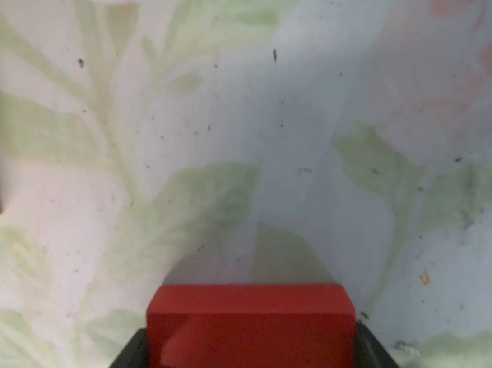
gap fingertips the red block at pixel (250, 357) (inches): 0.5
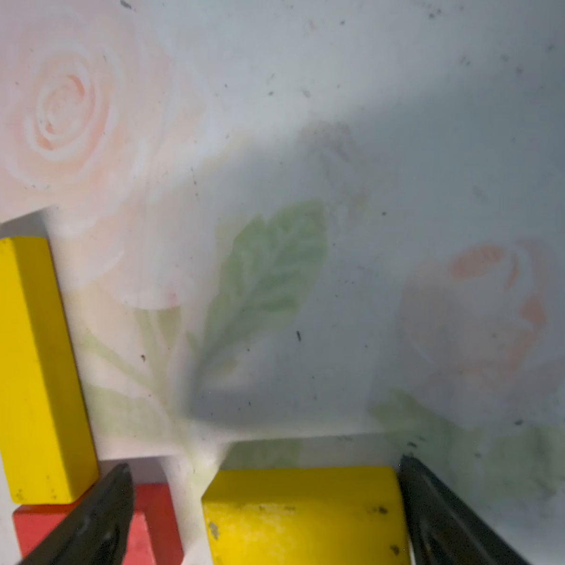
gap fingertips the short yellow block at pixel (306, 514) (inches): 0.7
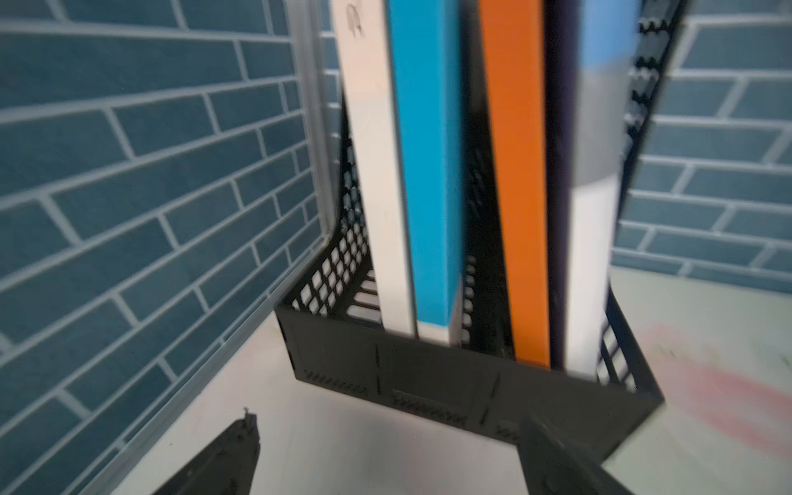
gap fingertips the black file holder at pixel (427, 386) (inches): 4.6
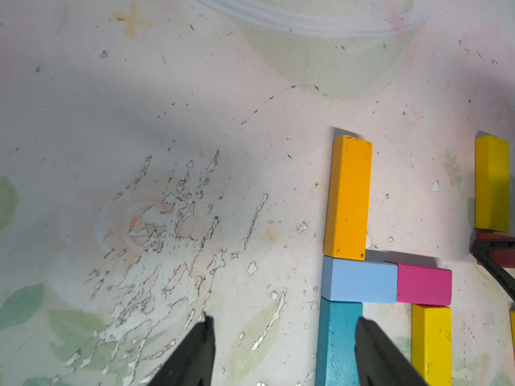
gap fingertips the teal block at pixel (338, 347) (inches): 4.8
